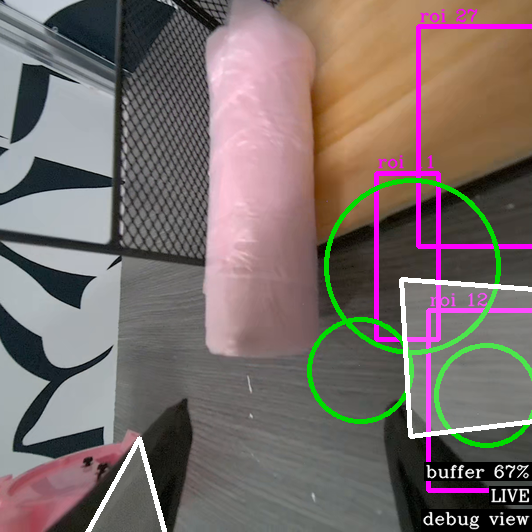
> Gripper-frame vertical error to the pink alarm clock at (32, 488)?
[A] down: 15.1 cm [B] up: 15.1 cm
A
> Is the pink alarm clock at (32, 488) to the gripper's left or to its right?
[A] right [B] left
B
